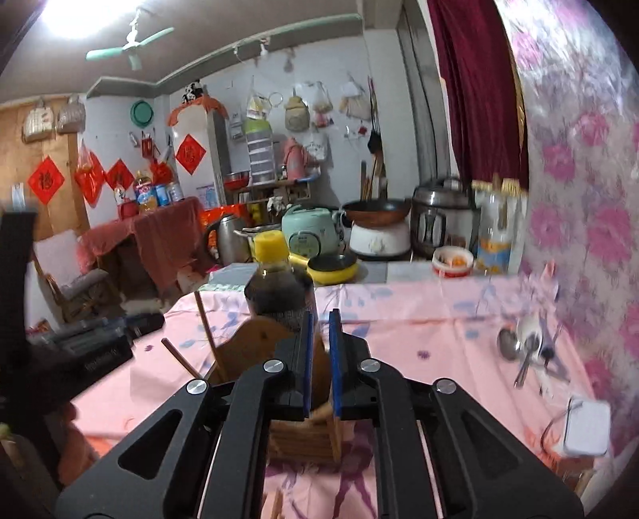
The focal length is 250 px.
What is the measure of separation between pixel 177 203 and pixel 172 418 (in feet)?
6.92

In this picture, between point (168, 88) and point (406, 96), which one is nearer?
point (406, 96)

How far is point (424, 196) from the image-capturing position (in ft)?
2.62

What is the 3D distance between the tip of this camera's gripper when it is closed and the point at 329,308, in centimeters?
44.2

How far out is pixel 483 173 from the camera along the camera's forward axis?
711 mm

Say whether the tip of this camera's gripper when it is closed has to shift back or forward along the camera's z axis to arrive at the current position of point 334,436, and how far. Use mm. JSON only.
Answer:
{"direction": "forward", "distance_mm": 65}

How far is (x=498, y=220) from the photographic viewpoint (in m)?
0.57

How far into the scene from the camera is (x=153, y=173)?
7.408 ft

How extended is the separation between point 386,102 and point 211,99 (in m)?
1.75

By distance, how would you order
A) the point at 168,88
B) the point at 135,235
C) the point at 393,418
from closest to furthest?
the point at 393,418 → the point at 135,235 → the point at 168,88

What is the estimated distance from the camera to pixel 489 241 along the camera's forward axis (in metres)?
0.56

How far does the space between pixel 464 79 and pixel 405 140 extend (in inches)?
52.59

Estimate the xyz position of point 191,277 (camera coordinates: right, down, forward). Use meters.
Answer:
(-1.143, 0.198, 1.974)

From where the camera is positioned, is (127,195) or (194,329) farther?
(127,195)

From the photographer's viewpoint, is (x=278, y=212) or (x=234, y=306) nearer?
(x=234, y=306)

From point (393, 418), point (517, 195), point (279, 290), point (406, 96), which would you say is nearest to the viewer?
point (393, 418)

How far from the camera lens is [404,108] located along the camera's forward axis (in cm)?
179.8

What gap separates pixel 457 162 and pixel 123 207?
6.515 ft

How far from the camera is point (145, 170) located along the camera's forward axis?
2285mm

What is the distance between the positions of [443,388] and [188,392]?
0.08 metres

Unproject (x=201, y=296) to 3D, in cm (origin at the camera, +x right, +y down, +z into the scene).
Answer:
(-35.2, 12.1, 66.7)

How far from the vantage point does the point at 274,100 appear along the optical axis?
213.5cm

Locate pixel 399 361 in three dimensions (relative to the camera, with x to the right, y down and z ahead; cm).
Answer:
(13.6, 18.2, 37.8)

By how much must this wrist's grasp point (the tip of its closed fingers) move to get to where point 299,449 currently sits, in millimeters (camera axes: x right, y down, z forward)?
(-24, 186, 87)

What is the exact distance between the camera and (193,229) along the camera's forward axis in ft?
6.41

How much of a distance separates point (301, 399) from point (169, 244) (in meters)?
1.98

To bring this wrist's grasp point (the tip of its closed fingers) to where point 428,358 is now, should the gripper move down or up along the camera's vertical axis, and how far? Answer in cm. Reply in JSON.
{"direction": "down", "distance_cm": 14.1}
